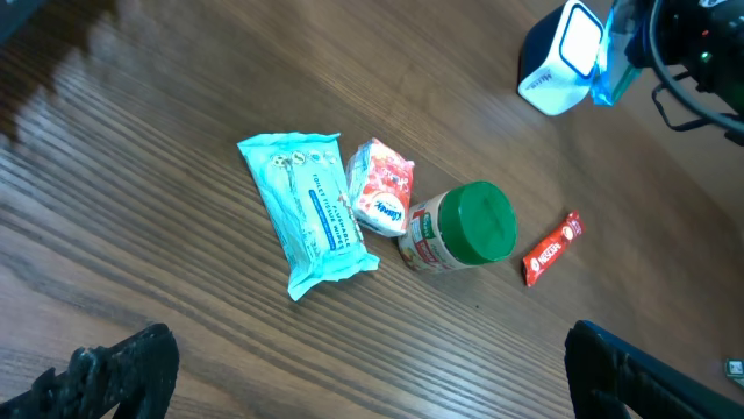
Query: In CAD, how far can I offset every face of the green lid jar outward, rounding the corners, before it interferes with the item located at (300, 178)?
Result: 4.0cm.
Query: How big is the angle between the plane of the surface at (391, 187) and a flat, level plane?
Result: 0°.
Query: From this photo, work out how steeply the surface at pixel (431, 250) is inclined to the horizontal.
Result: 89°.
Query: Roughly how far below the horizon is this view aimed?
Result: 55°.
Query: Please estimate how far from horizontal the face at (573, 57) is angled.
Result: 15°.
